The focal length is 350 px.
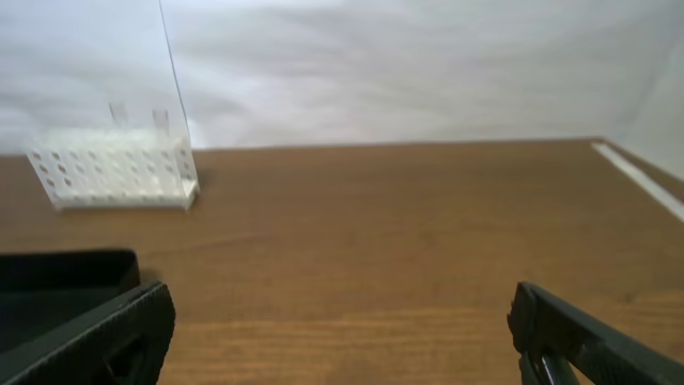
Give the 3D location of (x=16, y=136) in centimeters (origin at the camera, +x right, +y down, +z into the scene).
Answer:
(-55.1, -10.1, 58.5)

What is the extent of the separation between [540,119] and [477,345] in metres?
0.51

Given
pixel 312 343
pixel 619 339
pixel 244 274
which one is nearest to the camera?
pixel 619 339

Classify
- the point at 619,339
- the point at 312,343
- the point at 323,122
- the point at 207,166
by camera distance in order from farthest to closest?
1. the point at 323,122
2. the point at 207,166
3. the point at 312,343
4. the point at 619,339

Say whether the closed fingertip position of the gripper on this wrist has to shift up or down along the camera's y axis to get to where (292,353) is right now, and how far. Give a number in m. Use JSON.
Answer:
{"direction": "down", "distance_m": 0.097}

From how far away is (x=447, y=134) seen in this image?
64.4cm

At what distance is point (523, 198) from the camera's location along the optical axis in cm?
48.3

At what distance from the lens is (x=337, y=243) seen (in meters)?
0.40

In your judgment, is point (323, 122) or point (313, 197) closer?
point (313, 197)

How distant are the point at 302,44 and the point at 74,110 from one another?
393 millimetres

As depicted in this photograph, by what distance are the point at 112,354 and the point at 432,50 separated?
0.59m

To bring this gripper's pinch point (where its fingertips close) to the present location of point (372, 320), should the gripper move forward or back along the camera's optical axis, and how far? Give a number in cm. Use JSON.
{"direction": "forward", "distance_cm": 20.9}

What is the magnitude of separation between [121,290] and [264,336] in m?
0.12

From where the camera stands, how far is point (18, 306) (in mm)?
313

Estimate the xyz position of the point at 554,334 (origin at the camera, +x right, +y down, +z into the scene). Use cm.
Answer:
(4.5, 3.0, 7.4)

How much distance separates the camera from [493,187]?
20.03 inches

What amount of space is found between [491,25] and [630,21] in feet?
0.76

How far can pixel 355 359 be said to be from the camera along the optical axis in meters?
0.27

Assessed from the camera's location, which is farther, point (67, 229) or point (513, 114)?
point (513, 114)

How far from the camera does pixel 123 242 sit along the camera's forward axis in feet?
1.31

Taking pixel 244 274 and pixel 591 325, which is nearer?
pixel 591 325

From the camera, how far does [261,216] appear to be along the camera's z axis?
1.456 ft

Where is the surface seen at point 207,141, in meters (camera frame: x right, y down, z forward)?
(-0.238, -0.096, 0.614)

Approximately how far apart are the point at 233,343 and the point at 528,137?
62.5cm

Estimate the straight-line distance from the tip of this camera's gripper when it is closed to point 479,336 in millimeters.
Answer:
243

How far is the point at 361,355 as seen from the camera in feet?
0.91

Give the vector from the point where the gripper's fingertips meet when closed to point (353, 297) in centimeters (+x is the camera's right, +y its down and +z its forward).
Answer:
(1.0, 6.7, 23.1)
